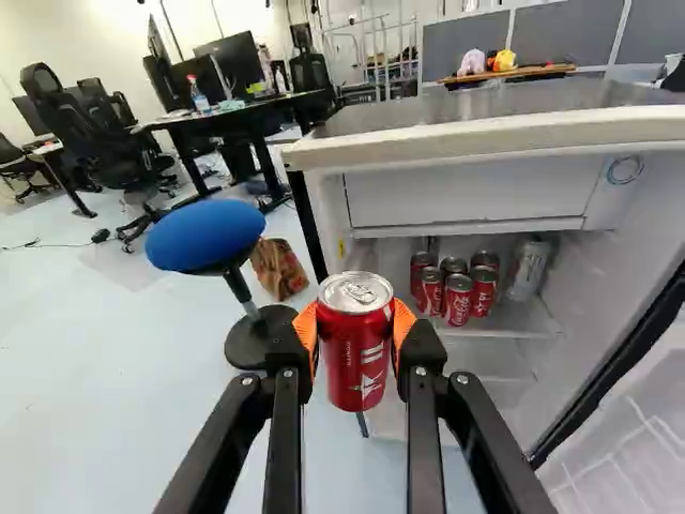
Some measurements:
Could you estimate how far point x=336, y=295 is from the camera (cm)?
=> About 17.7 centimetres from the camera.
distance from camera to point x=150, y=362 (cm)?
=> 110.0 centimetres from the camera.
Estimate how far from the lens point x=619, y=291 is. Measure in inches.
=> It's about 13.8 inches away.
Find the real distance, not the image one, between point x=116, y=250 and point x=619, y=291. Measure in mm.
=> Straight line: 2885 millimetres.
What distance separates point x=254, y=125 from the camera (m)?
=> Somewhere near 1.829 metres.
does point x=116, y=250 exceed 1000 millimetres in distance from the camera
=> Yes
